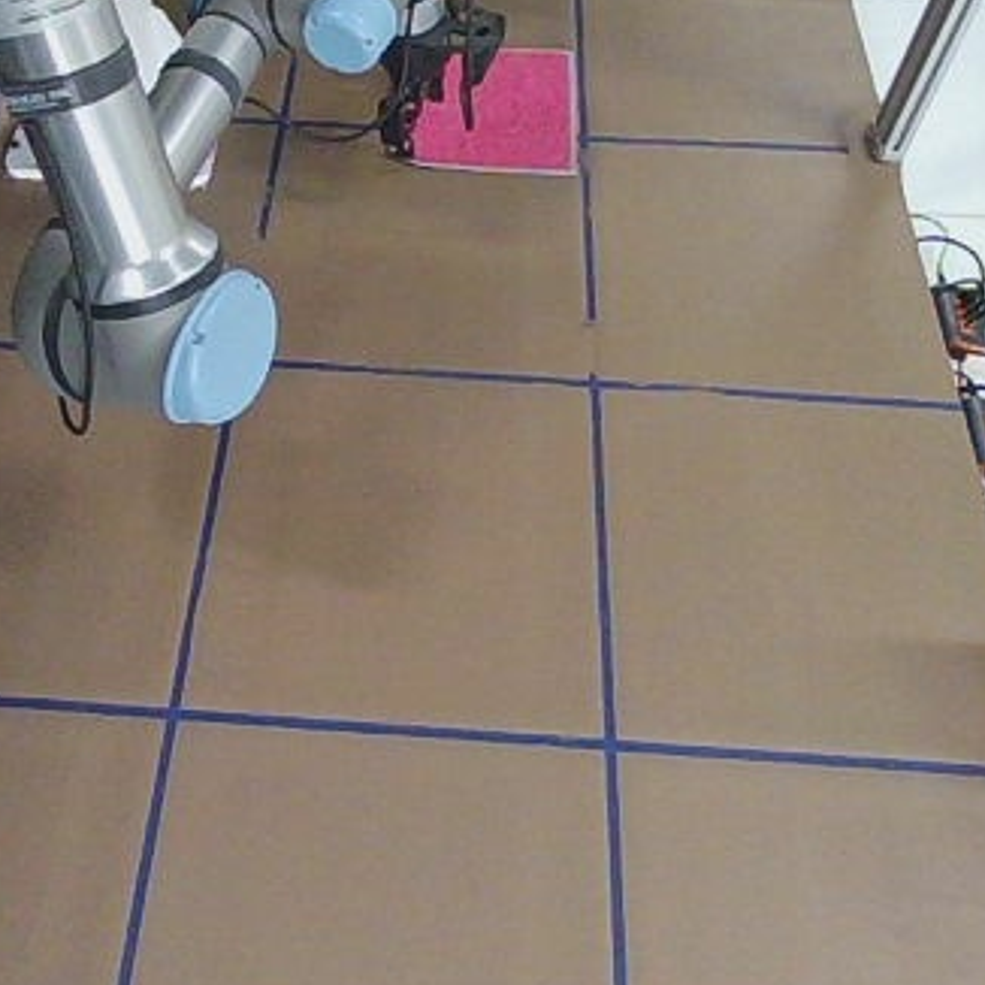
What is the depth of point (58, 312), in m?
0.846
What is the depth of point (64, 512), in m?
1.146
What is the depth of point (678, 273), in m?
1.335
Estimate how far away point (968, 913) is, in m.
0.925
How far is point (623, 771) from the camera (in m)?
0.995
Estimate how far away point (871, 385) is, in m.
1.239
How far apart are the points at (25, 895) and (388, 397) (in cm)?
59.5
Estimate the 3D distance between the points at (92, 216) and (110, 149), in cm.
4.6
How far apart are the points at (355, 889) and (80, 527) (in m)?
0.446
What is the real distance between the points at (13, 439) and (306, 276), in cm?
38.2
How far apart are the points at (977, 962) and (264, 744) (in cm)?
61.5
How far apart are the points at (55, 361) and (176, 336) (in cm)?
12.3
